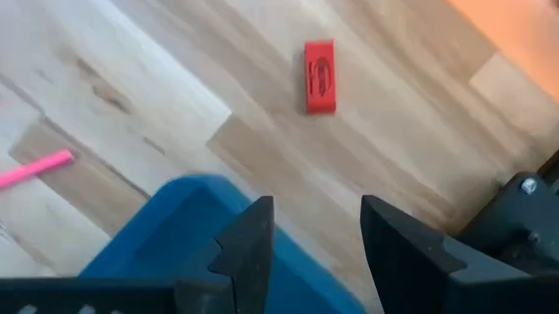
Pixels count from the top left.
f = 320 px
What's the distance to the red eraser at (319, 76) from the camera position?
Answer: 8.8 inches
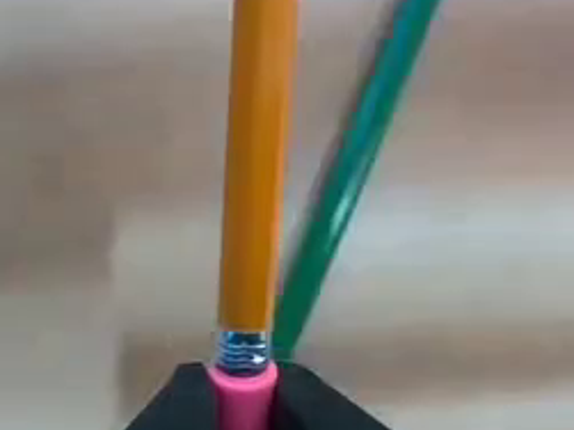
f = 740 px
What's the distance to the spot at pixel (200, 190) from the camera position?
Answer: 6.0 inches
